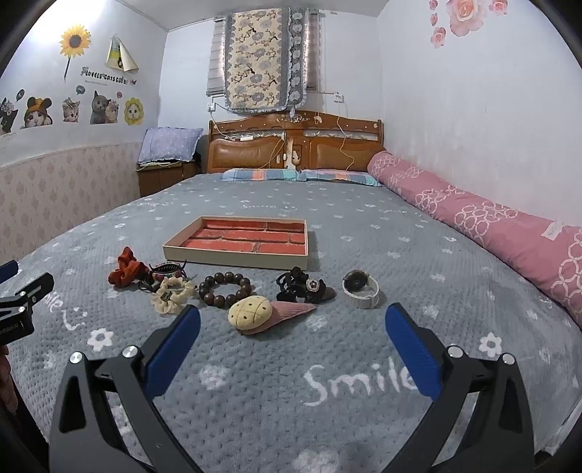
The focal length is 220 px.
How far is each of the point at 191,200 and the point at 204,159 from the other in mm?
1322

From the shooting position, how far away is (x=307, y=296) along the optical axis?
0.355 m

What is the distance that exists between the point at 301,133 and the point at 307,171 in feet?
1.813

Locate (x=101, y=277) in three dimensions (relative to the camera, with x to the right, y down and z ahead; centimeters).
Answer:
(-42.3, 8.5, 35.7)

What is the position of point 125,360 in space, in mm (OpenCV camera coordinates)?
(-61, 44, 55)

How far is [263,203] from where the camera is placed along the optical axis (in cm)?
98.9

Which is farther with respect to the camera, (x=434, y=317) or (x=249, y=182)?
(x=249, y=182)

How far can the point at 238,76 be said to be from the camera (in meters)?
1.799

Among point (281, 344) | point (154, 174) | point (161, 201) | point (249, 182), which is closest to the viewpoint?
point (281, 344)

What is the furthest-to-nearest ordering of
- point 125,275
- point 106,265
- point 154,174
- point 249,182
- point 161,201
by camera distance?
point 154,174, point 249,182, point 161,201, point 106,265, point 125,275

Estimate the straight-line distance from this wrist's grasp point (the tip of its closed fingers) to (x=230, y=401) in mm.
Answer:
154

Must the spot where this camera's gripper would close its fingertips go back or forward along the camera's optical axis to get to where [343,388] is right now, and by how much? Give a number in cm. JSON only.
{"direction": "forward", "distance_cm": 7.3}

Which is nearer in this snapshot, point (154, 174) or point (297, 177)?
point (297, 177)

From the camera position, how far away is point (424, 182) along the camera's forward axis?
1.116 meters

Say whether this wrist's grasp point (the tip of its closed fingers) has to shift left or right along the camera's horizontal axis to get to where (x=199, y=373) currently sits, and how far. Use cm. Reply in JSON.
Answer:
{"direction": "left", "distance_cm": 10.8}

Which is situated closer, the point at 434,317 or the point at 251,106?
the point at 434,317

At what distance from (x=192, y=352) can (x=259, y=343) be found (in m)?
0.089

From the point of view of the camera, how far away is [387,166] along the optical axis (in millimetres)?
1640

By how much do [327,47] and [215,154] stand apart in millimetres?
1680

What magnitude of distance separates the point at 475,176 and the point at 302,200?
909 mm

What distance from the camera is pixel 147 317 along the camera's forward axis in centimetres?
28.4

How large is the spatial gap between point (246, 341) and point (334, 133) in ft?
7.167

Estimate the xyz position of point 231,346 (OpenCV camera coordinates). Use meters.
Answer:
(-0.078, 0.137, 0.256)

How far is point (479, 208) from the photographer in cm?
62.0

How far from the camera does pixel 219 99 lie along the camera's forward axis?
77.84 inches

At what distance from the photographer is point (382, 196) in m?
1.291

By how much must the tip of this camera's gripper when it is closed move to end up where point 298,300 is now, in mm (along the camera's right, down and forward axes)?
(10, 67, 237)
